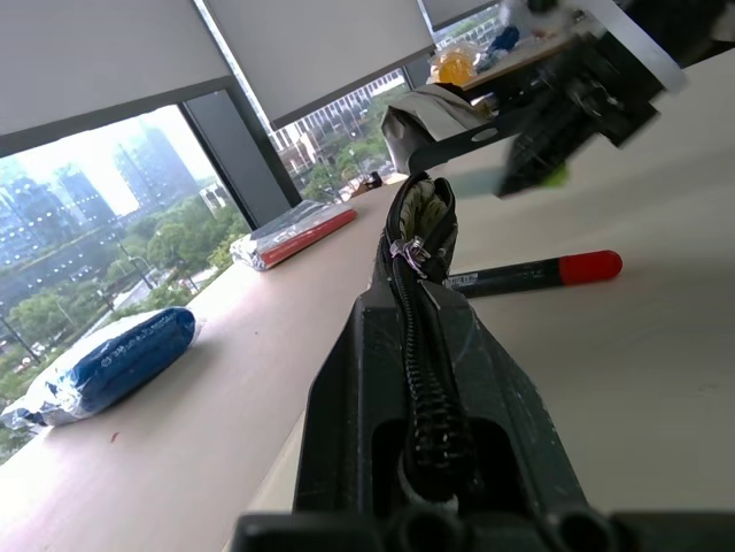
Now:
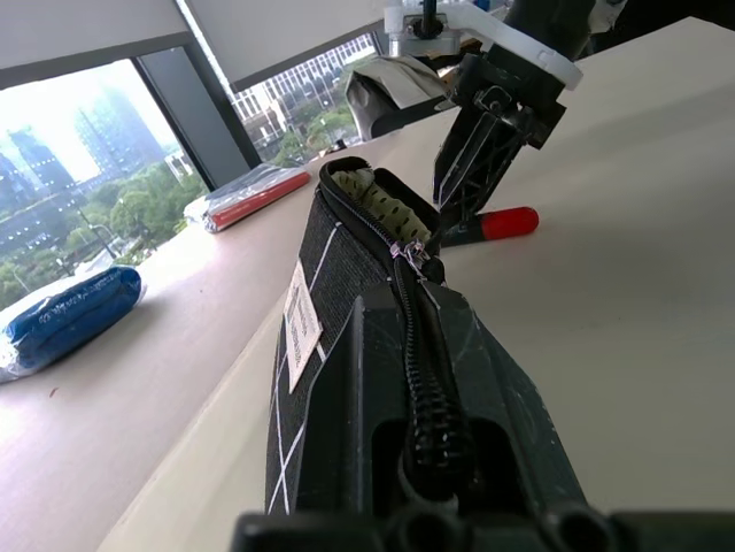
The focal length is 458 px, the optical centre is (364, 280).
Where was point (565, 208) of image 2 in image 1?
[645, 253]
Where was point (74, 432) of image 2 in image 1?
[142, 483]
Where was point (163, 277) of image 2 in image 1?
[215, 317]
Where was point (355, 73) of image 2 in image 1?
[390, 107]
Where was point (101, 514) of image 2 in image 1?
out of view
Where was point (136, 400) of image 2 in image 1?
[204, 450]
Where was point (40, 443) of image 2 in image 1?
[109, 492]
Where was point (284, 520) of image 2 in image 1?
on the gripper
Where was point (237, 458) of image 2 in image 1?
hidden
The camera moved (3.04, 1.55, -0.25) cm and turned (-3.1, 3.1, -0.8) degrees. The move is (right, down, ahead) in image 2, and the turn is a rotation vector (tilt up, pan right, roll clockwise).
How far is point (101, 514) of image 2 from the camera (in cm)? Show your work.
Match in image 1: out of view, so can't triangulate
Estimated depth ≈ 22.9 cm
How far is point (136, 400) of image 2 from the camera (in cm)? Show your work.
Match in image 1: (204, 450)
Lens distortion: small
With the camera's turn undone = (204, 450) rotated by (3.1, -3.1, 0.8) degrees = (177, 423)
Disparity in x = 177 − 136 = 41 px
Pixels from centre = 177 − 364 = -187 px
Depth = (focal length × move right − pixels from centre × move ahead) / disparity = (458 × 3.04 − (-187) × (-0.25)) / 41 = (1392.32 − 46.75) / 41 = 1345.57 / 41 = 32.8 cm
